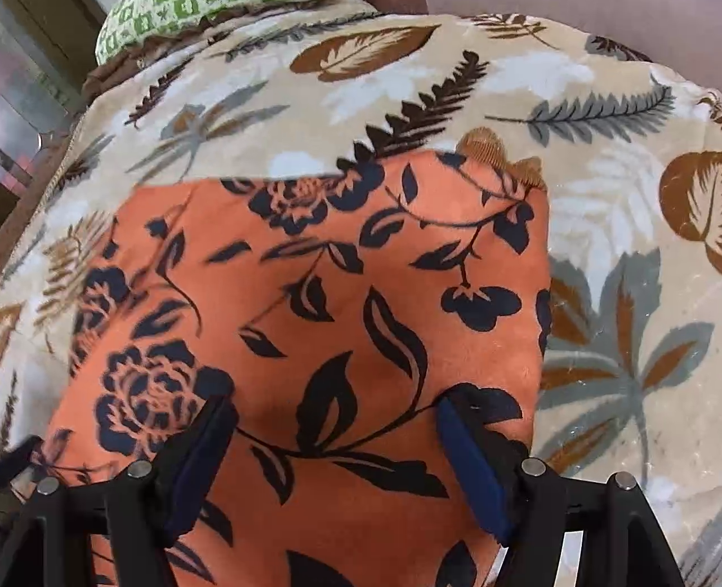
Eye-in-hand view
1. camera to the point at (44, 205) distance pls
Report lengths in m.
0.341 metres
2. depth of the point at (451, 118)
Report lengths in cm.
23.4 centimetres
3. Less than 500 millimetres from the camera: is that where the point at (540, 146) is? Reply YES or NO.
YES
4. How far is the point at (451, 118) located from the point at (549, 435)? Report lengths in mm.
223 millimetres
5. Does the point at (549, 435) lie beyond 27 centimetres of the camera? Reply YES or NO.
NO
